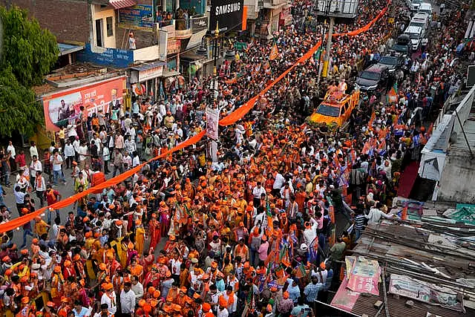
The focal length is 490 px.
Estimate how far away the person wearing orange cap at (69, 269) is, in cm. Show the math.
Opposite edges: (67, 259), (67, 279)
True size ≈ 37.0 cm
Size in pixels = 279 - 259 = 20 px
Depth = focal length · true size / size in pixels = 490 · 37.0 / 20 = 906.5 cm
